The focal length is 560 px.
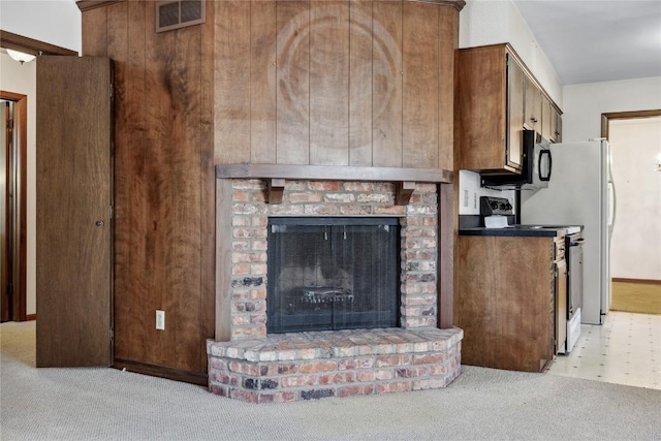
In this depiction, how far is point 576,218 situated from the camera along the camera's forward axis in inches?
201

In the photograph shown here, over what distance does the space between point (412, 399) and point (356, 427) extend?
0.51 meters

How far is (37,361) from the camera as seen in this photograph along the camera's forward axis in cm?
353

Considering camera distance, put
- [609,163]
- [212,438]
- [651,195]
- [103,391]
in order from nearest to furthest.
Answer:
[212,438]
[103,391]
[609,163]
[651,195]

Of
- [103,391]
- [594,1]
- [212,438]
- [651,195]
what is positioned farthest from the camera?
[651,195]

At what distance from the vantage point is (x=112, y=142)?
3510mm

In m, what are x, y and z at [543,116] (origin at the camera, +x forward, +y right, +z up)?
(5.09, 1.95, 0.95)

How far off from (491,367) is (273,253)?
1.60 meters

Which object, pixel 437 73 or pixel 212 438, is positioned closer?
pixel 212 438

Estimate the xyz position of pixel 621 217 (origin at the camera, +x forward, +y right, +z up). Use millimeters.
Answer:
(8273, 4319, 46)

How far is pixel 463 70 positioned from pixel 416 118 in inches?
24.3

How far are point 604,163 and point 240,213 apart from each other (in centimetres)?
355

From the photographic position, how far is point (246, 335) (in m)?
3.11

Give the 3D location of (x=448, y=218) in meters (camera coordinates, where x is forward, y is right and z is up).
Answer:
(3.51, 0.74, 0.01)

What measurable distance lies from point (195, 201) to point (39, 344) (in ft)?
4.71

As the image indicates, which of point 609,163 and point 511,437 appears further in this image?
point 609,163

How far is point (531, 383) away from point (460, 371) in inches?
16.5

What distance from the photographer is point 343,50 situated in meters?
3.22

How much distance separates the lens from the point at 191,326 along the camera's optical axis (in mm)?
3209

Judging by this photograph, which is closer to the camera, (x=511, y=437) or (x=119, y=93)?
(x=511, y=437)

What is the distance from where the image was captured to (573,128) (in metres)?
6.37

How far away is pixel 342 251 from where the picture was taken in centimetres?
340

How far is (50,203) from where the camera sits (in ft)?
11.6
